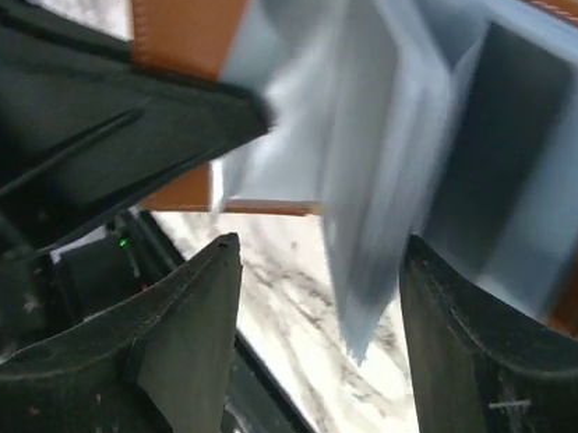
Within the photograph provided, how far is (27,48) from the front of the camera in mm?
149

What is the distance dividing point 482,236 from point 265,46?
3.14 inches

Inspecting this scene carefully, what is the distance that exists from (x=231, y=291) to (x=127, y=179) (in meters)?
0.060

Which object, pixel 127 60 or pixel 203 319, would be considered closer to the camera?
pixel 203 319

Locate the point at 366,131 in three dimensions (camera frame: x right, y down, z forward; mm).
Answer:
(19, -21, 133)

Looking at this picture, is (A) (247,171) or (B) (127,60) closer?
(B) (127,60)

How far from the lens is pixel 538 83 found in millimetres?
109

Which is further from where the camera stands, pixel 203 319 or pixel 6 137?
pixel 6 137

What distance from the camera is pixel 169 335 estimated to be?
3.57 inches

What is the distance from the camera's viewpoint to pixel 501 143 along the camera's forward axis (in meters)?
0.122

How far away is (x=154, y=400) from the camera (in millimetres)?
84

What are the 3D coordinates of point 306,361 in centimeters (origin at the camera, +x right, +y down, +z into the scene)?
(1.0, 7.4, 28.7)

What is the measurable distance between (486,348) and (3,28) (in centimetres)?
14.6

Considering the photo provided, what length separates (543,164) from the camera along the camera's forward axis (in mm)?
114

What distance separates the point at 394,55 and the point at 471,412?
7.6cm

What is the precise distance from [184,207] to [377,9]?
10.1 centimetres

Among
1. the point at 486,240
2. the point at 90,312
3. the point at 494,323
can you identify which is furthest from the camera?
the point at 90,312

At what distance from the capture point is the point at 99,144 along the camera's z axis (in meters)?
0.165

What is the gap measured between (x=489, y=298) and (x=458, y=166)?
5.0 cm

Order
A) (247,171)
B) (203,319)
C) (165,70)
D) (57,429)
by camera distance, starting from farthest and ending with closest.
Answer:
(247,171) → (165,70) → (203,319) → (57,429)

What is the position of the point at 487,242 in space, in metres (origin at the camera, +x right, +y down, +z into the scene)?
(0.050, 0.007, 0.135)

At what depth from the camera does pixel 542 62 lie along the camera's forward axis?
107 mm

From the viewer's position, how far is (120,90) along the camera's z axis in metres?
0.156
